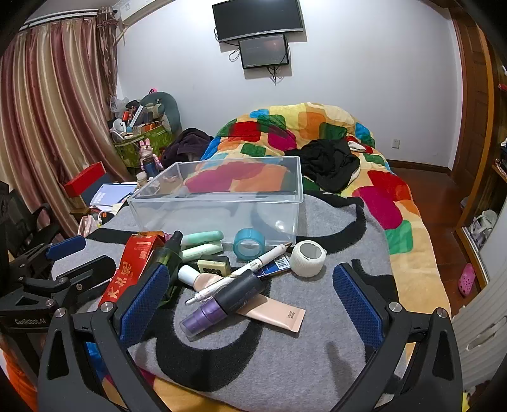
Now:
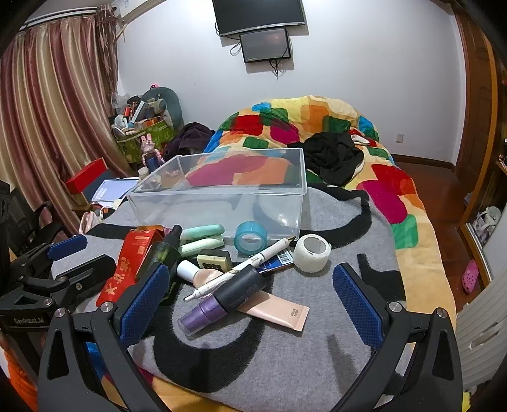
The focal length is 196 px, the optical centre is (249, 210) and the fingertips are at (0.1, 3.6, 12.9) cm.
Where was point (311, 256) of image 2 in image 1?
[307, 261]
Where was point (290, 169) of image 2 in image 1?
[287, 176]
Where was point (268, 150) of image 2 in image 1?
[265, 158]
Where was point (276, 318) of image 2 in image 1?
[274, 321]
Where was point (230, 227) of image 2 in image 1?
[229, 233]
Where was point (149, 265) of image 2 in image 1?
[149, 267]
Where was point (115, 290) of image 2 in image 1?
[117, 294]
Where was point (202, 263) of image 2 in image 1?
[202, 268]
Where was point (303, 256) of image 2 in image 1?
[299, 261]
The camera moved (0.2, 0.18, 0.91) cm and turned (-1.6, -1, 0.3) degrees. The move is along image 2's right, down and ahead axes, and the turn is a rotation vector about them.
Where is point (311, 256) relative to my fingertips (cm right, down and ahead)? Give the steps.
In image 1: (307, 261)
Lens distortion: small
With the camera's turn undone = (307, 261) rotated by (1.6, 1, -0.3) degrees = (311, 255)
Disparity in y = 255 - 256 = -1 px, too small to triangulate
Estimated depth ≈ 18.6 cm
Right of the camera ≈ 6.2 cm
Down from the camera ≈ 4.6 cm
From the fingertips = (right, down, depth) - fingertips = (6.2, 4.6, 18.6) - (0.1, 3.6, 12.9) = (6.1, 1.0, 5.7) cm
Would closing now pinch that exact spot? no
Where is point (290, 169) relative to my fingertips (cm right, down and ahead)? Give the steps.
In image 1: (287, 176)
Lens distortion: small
With the camera's turn undone = (287, 176) rotated by (1.6, 1, -0.3) degrees = (291, 170)
Disparity in x = 291 - 290 = 1 px, too small to triangulate
Estimated depth ≈ 34.8 cm
Right of the camera ≈ 7.5 cm
Down from the camera ≈ -7.5 cm
From the fingertips = (right, down, depth) - fingertips = (7.5, -7.5, 34.8) - (0.1, 3.6, 12.9) = (7.4, -11.1, 21.9) cm
Would closing now pinch that exact spot? no
